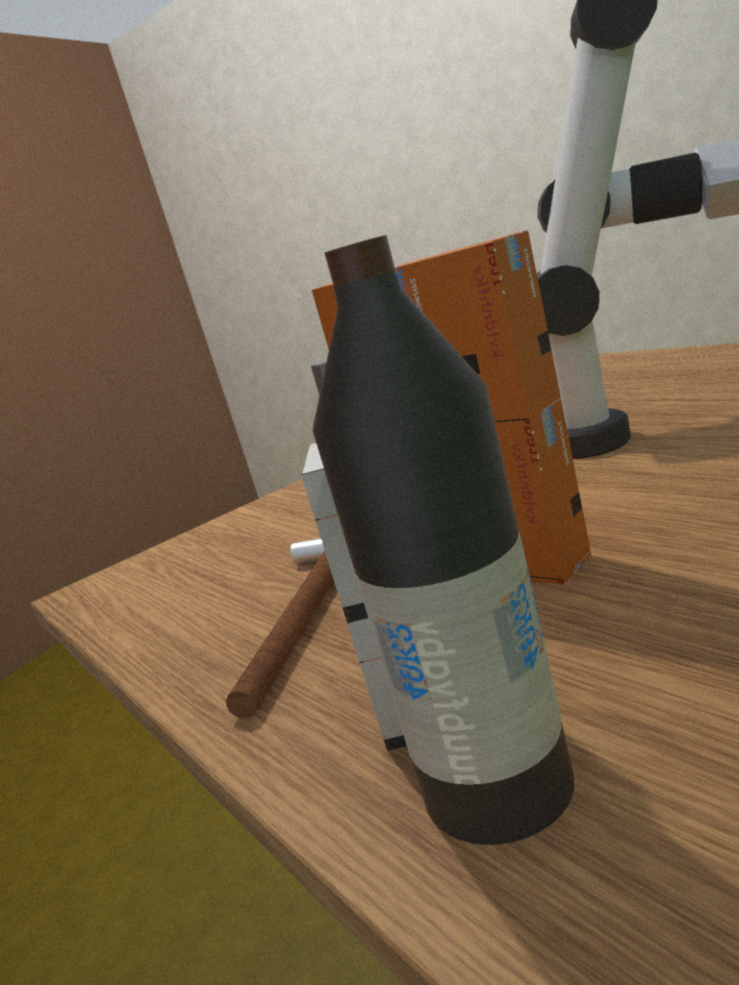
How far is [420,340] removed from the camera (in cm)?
33.2

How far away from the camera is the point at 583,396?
928 millimetres

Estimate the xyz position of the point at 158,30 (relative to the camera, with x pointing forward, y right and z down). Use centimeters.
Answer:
(342.8, -98.4, -215.4)

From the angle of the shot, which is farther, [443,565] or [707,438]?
[707,438]

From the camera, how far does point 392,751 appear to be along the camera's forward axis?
19.11 inches

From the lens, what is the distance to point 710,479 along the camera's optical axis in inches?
30.14

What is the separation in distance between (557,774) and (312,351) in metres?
3.432

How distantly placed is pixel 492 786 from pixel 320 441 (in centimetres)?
19.7

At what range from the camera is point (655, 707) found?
45.7 centimetres

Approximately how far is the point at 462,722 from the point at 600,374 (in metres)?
0.672

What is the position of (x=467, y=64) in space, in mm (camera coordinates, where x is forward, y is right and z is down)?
(2796, 371, -1626)

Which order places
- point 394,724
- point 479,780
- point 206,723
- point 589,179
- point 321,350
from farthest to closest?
point 321,350 > point 589,179 > point 206,723 > point 394,724 > point 479,780

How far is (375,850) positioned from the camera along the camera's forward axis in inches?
16.06

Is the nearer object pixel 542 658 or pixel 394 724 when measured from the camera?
pixel 542 658

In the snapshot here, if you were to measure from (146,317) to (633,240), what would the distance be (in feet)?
7.605

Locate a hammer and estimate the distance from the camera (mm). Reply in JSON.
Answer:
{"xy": [283, 631], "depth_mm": 643}

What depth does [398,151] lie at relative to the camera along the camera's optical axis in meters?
3.064

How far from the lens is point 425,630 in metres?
0.353
